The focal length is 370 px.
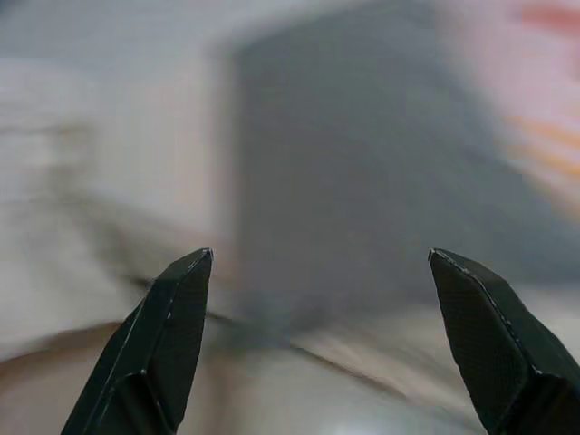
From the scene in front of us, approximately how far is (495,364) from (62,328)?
0.370 meters

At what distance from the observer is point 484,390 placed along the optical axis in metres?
0.082

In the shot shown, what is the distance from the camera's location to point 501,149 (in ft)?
1.014

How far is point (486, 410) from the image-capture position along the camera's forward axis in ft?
0.268

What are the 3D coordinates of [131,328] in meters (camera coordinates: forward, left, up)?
(0.076, 0.033, -0.024)

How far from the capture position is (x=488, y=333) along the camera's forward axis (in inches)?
3.13

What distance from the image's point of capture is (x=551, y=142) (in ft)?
0.940

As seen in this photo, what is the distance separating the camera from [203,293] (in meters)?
0.103

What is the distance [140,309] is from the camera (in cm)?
8.1

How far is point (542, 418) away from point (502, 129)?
0.298m

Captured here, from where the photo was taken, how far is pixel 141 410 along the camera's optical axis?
0.070 meters

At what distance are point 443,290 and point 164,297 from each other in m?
0.075

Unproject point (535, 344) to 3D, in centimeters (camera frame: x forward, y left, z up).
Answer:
(7.0, -4.6, -2.5)

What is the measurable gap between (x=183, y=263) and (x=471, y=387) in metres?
0.079

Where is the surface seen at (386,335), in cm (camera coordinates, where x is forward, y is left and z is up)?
(31.8, -8.2, -10.5)

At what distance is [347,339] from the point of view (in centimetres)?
32.5

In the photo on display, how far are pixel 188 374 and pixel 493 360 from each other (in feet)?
0.221

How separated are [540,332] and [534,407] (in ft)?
0.045
